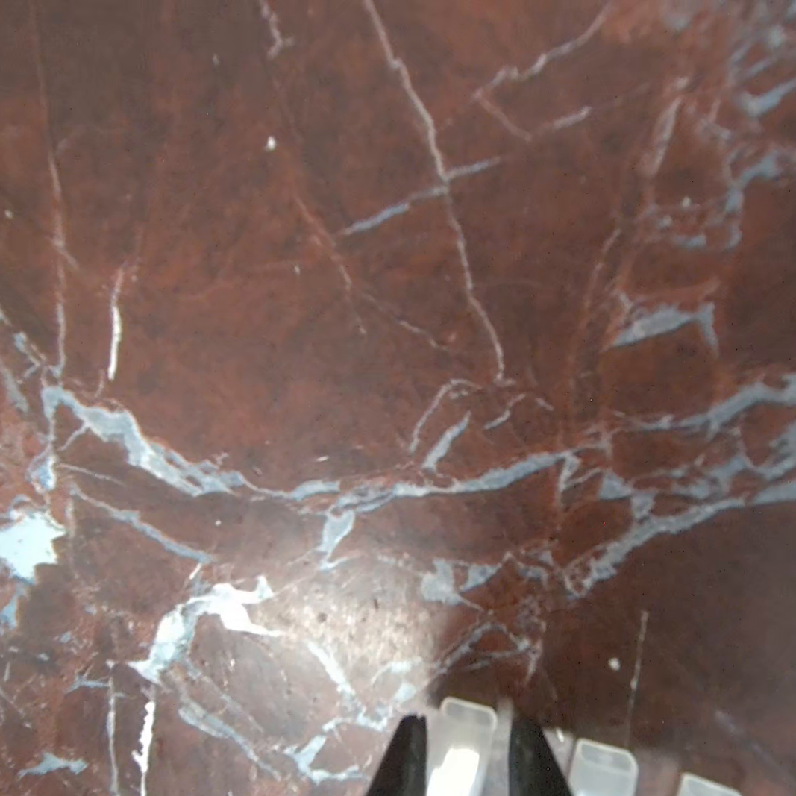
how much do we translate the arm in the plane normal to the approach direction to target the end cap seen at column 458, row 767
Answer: left by 0.001m / down by 0.012m
